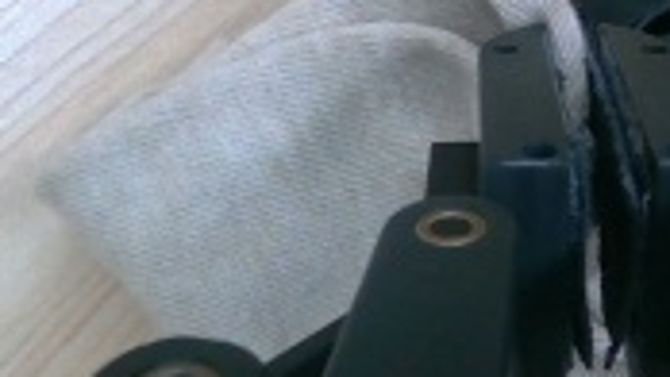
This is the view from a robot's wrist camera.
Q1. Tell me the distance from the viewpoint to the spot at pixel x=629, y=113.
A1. Roughly 8.3 cm from the viewpoint.

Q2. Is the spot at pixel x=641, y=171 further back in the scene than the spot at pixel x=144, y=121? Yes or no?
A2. no

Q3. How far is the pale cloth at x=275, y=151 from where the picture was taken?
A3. About 12.7 cm.

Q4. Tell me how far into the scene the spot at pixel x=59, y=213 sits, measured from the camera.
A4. 13.6 cm from the camera.

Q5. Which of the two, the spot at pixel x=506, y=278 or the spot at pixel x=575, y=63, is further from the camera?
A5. That would be the spot at pixel x=575, y=63.

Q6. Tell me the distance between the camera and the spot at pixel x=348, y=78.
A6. Around 12.6 cm.

